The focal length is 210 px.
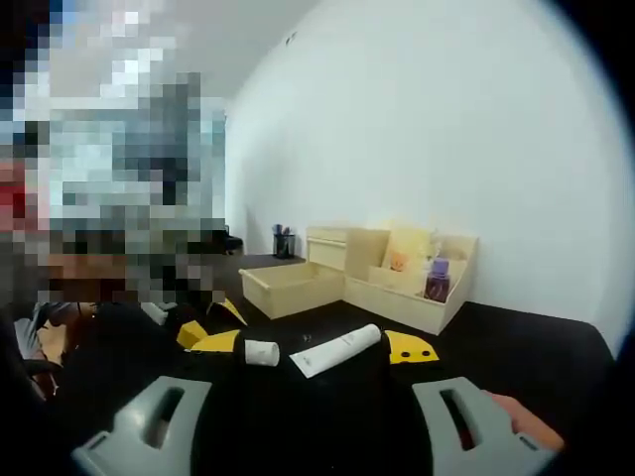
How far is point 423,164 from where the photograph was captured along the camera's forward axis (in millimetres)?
463

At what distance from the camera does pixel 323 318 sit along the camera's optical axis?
0.331 m

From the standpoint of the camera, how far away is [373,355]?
0.735ft

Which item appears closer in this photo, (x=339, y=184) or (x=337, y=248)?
(x=337, y=248)

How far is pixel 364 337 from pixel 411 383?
18.7 centimetres

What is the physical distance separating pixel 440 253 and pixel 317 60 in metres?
1.054

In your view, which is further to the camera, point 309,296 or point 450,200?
point 450,200

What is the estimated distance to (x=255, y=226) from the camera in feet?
4.311

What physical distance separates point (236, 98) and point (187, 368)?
2.645 m

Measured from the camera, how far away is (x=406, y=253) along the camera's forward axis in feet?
1.402

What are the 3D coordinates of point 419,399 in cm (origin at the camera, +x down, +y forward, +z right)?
(5.4, 4.9, 3.5)

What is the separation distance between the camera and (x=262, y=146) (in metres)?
1.245

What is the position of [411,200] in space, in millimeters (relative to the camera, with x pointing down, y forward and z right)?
(-97, 500, 248)

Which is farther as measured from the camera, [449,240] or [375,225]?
[375,225]

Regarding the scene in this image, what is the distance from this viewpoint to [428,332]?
10.57 inches

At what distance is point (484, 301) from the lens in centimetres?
34.6

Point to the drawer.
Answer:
[288, 285]

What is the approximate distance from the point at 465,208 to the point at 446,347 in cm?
31.8
